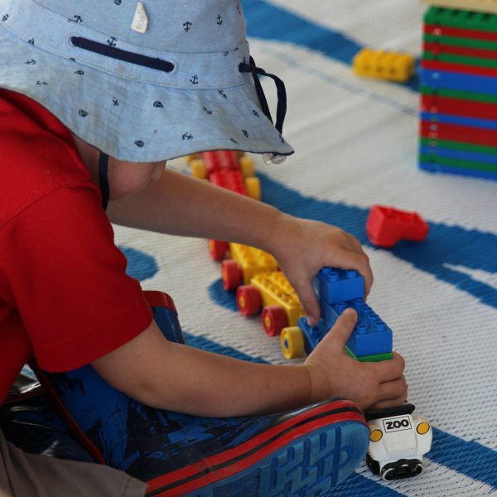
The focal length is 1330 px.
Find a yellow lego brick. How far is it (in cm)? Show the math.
Position in the image: (383, 65)
Edge pixels: (352, 61), (413, 68)
Size in the image = sqrt((413 - 352)^2 + (68 - 61)^2) = 61 px
True size: about 6.7 cm
Depth = focal length * true size / size in the image = 1330 * 6.7 / 61 = 146.1 cm
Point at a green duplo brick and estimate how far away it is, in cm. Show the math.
Position in the image: (370, 357)
Edge pixels: (345, 351), (392, 357)
Size in the image = sqrt((392 - 345)^2 + (357 - 351)^2) = 47 px
True size: about 3.3 cm
Depth = focal length * true size / size in the image = 1330 * 3.3 / 47 = 93.4 cm
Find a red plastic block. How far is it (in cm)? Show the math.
Position in the image: (394, 226)
Edge pixels: (366, 224), (428, 228)
Size in the image = sqrt((428 - 366)^2 + (228 - 224)^2) = 62 px
True size: about 5.4 cm
Depth = focal length * true size / size in the image = 1330 * 5.4 / 62 = 115.8 cm
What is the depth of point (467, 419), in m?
0.977
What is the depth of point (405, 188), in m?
1.260
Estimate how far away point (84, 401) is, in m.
0.910
